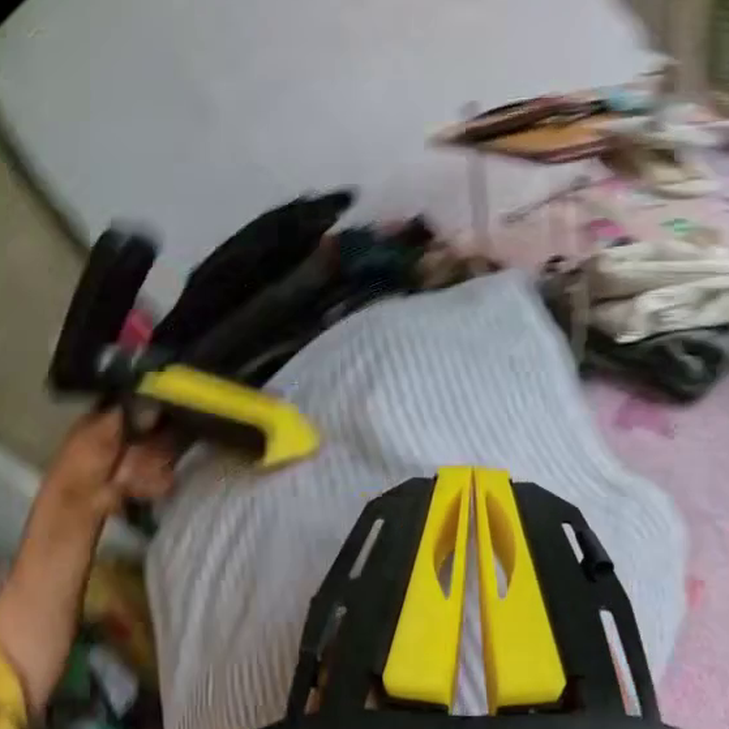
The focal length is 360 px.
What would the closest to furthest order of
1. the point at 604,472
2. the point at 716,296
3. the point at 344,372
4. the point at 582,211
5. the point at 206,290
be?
the point at 604,472
the point at 344,372
the point at 716,296
the point at 206,290
the point at 582,211

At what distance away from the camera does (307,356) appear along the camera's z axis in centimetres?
39.8

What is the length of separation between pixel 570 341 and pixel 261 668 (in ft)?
2.212

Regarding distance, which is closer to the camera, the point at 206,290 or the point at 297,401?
the point at 297,401

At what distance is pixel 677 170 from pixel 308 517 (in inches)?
25.47

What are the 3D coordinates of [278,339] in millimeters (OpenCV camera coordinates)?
(-177, -54, 767)

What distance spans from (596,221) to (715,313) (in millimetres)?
727

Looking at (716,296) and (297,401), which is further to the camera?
(716,296)

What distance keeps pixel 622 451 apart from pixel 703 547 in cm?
21.8

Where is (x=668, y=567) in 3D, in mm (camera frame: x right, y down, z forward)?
(207, 132, 163)

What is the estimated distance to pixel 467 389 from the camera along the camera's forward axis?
12.07 inches

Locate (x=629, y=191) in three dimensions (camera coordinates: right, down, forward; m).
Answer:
(0.962, -0.768, 1.150)

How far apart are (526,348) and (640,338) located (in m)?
0.432

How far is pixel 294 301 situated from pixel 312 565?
0.548 metres

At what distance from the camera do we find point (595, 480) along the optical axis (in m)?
0.228

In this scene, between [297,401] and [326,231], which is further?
[326,231]

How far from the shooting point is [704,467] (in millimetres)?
402

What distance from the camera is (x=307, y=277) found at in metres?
0.688

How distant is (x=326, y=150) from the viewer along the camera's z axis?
1119 mm

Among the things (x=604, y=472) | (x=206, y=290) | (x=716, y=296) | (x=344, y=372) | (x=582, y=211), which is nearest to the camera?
(x=604, y=472)

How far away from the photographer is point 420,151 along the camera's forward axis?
1171 millimetres

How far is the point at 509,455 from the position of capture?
0.255m

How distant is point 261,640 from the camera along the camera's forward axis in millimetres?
208
